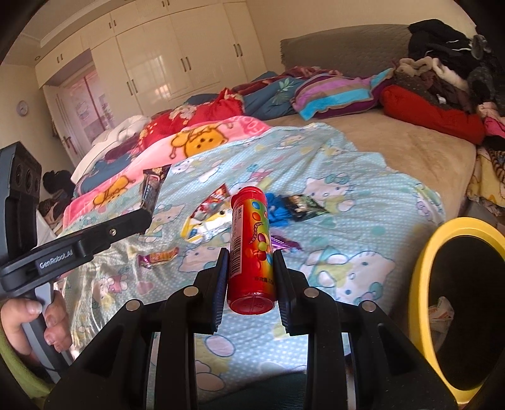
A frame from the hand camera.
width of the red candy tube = 0.024 metres
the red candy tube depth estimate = 0.091 metres
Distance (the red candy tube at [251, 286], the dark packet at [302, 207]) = 0.215 metres
